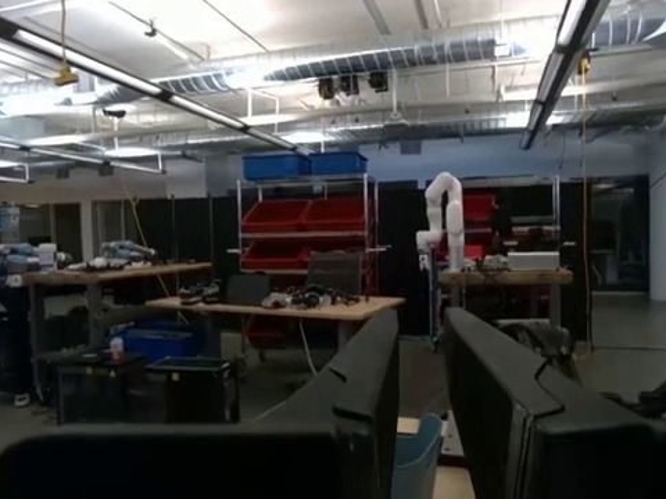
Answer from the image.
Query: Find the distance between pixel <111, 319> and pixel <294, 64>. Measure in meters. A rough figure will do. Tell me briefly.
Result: 2.4m or so.
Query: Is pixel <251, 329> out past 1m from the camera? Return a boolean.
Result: true
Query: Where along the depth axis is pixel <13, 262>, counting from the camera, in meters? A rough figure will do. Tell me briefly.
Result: Approximately 3.5m.
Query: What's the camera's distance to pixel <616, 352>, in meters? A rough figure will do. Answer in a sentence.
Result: It's 3.7m away.
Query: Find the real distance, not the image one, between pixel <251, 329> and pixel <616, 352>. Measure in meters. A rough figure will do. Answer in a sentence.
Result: The distance is about 3.1m.
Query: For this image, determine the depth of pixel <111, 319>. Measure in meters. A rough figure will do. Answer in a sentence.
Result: Pixel <111, 319> sits about 3.4m away.
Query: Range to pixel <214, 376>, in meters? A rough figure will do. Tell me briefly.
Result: Depth: 2.4m.
